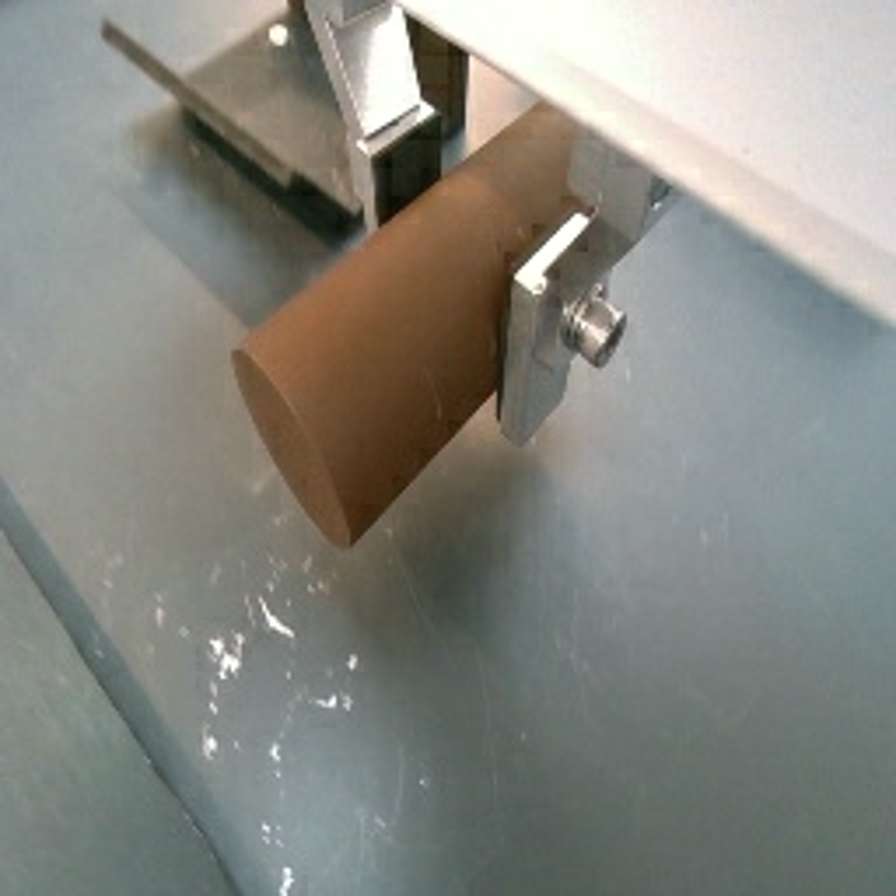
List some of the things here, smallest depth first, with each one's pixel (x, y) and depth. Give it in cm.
metal bracket: [558, 309], 10.7 cm
metal bracket: [393, 134], 12.7 cm

